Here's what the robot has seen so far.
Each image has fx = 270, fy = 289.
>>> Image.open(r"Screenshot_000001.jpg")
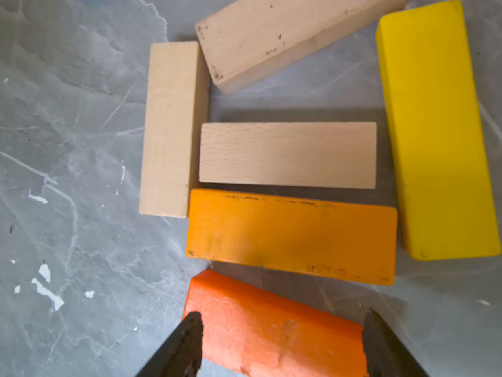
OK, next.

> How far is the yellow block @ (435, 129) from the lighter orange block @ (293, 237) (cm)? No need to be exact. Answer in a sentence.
The lighter orange block @ (293, 237) lies at a distance from the yellow block @ (435, 129) of about 7 centimetres.
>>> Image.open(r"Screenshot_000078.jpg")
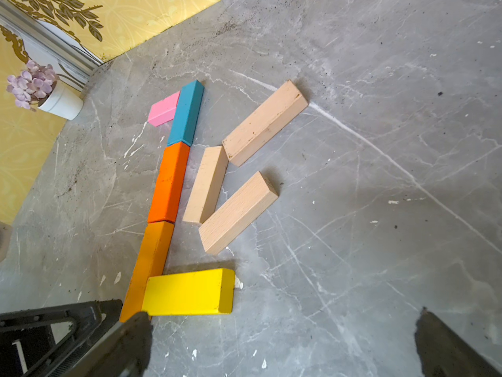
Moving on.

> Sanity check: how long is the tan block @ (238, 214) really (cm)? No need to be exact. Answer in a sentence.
The overall length of the tan block @ (238, 214) works out to 8 centimetres.
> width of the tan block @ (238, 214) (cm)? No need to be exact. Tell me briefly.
Edge to edge, the tan block @ (238, 214) spans 3 centimetres.
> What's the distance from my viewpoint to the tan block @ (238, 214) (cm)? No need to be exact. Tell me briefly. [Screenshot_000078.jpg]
The depth at the tan block @ (238, 214) is 23 centimetres.
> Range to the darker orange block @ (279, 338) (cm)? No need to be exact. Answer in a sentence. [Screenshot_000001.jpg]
The distance between the lens and the darker orange block @ (279, 338) is 11 centimetres.
